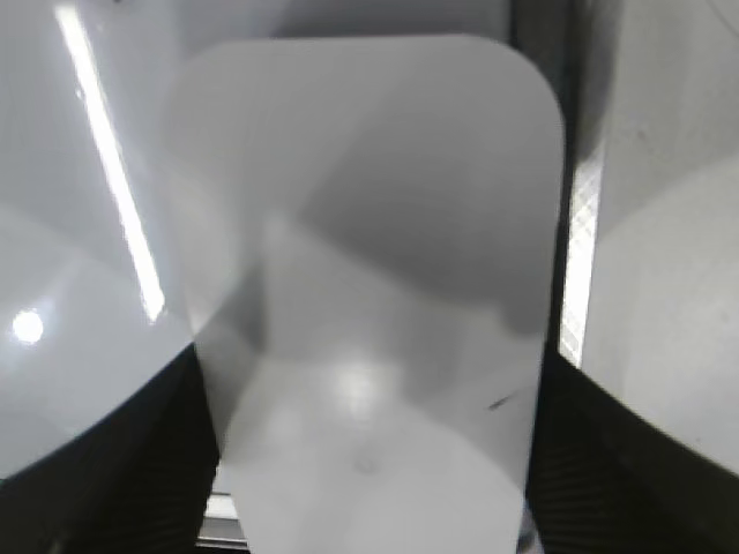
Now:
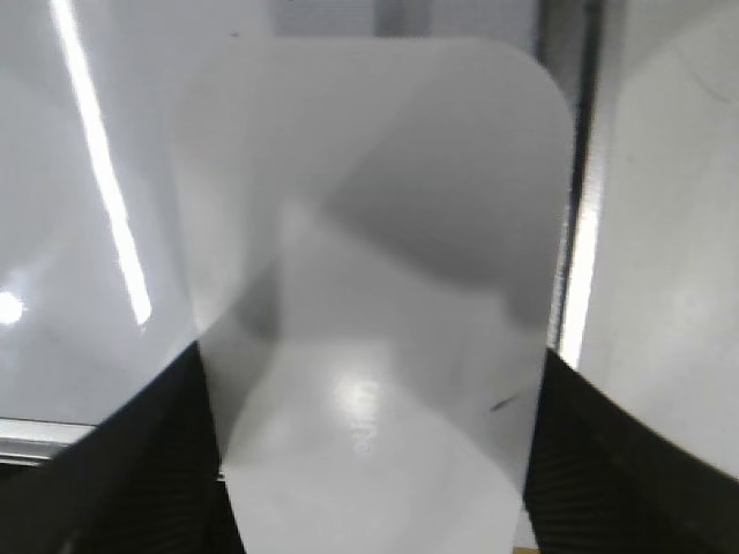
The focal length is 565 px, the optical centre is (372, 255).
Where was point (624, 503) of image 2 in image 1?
on the gripper
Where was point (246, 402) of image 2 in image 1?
moved
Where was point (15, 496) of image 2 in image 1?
on the gripper
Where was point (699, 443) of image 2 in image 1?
hidden
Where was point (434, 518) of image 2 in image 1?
out of view
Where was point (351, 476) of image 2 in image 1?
out of view
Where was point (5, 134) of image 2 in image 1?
out of view
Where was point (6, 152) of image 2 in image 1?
out of view
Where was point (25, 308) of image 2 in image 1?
out of view
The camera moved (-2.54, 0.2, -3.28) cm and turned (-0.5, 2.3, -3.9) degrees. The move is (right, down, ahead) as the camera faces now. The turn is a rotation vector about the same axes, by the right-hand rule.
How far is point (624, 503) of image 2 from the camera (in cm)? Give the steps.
Match in image 1: it moves with the camera, so can't triangulate
Estimated depth: about 6.8 cm
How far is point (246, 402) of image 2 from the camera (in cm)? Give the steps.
Match in image 1: it moved, so can't triangulate
Estimated depth: about 10.6 cm
